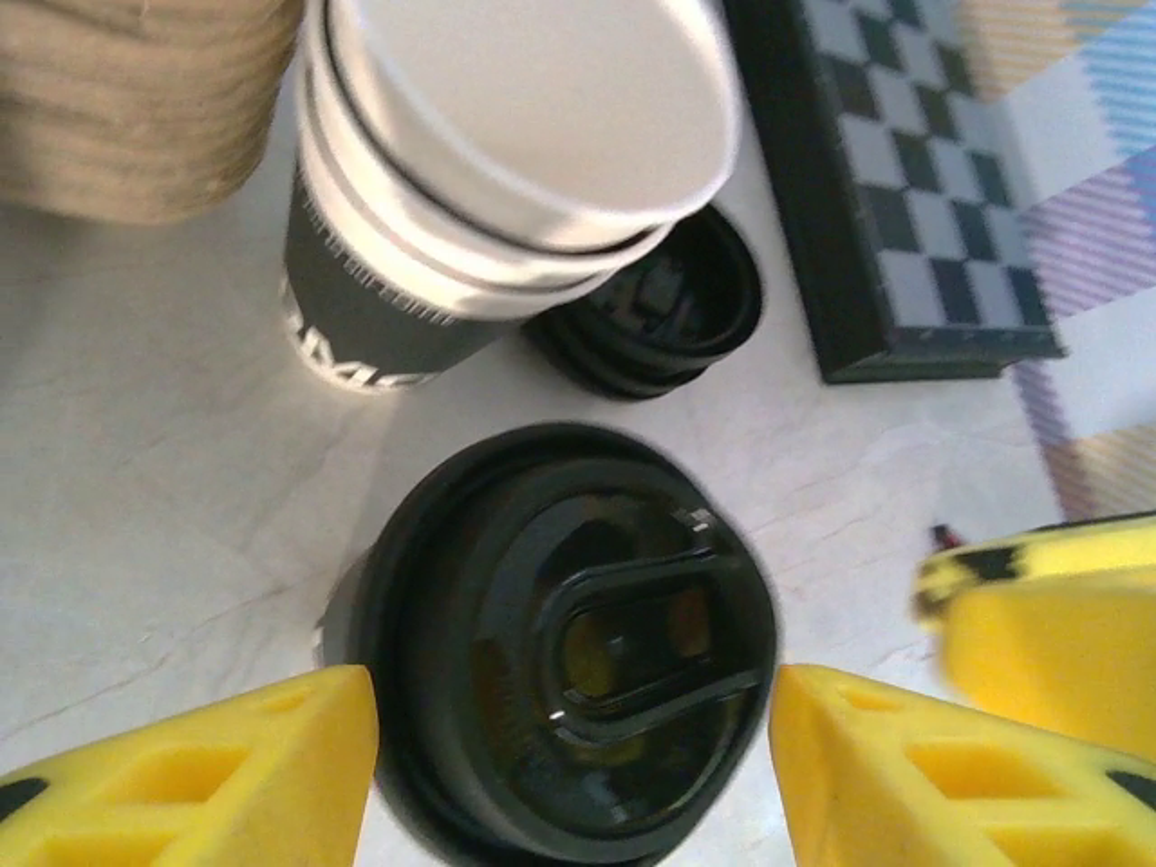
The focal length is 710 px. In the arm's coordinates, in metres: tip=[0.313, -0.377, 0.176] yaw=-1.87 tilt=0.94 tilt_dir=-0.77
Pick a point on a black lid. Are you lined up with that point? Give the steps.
Black lid: pixel (580, 663)
Where the gripper would land if lowered straight down: (481, 702)
Error right in the picture ≈ 0.021 m
Error up in the picture ≈ 0.006 m
Picture right, in the arm's axes = (cos(yaw), sin(yaw)) = (cos(-1.87), sin(-1.87)) = (-0.295, -0.956)
Picture up, in the arm's axes = (-sin(yaw), cos(yaw)) = (0.956, -0.295)
Move = error right × picture right + error up × picture up = 0.021 × (-0.295, -0.956) + 0.006 × (0.956, -0.295) = (0.000, -0.022) m
Target = tip + move = (0.313, -0.377) + (0.000, -0.022) = (0.313, -0.399) m
Distance to move = √(0.000² + (-0.022)²) = 0.022 m
Lined up (within 0.02 m)? 0.022 ≥ 0.02, so no
